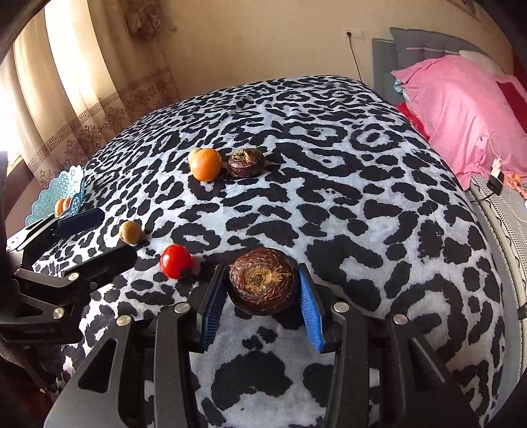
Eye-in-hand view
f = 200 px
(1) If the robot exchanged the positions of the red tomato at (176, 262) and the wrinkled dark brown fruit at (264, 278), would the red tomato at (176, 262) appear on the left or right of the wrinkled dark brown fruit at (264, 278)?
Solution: right
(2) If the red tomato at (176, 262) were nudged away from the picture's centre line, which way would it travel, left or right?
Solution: left
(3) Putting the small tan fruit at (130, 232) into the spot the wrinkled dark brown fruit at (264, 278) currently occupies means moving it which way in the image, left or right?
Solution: right
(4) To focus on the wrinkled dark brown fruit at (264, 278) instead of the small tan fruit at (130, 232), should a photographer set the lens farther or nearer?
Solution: nearer
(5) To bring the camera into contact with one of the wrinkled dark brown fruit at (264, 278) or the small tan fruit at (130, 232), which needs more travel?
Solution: the small tan fruit
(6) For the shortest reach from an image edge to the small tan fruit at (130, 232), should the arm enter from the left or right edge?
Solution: left
